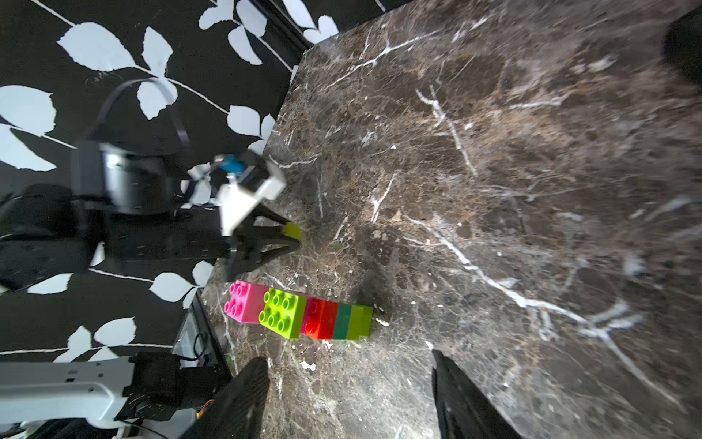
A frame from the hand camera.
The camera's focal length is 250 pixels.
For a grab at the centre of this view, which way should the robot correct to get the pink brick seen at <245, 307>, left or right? Left.
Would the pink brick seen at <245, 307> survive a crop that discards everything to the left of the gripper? No.
